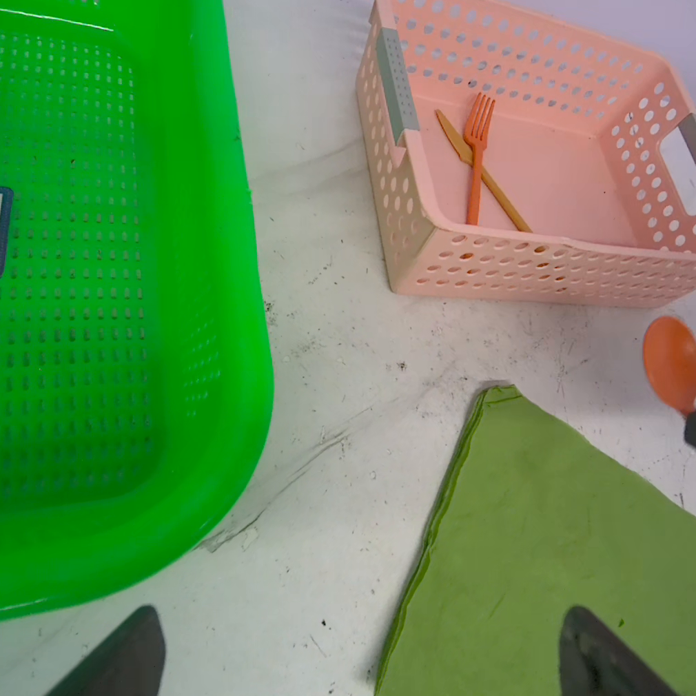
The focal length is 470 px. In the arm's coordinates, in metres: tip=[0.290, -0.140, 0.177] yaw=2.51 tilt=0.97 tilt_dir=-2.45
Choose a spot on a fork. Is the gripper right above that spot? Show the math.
Fork: at (482, 113)
Where the gripper would land: (257, 628)
Gap right in the picture ≈ 0.160 m
Gap up in the picture ≈ 0.382 m
Picture right, in the arm's axes = (cos(yaw), sin(yaw)) = (cos(2.51), sin(2.51)) = (-0.807, 0.590)
Picture up, in the arm's axes = (-sin(yaw), cos(yaw)) = (-0.590, -0.807)
Move = gap right * picture right + gap up * picture up = 0.160 * (-0.807, 0.590) + 0.382 * (-0.590, -0.807) = (-0.355, -0.214) m
Target = tip + move = (0.290, -0.140) + (-0.355, -0.214) = (-0.065, -0.354) m
Length of the move = sqrt((-0.355)^2 + (-0.214)^2) = 0.415 m
Lined up (within 0.02 m)? 0.415 >= 0.02, so no
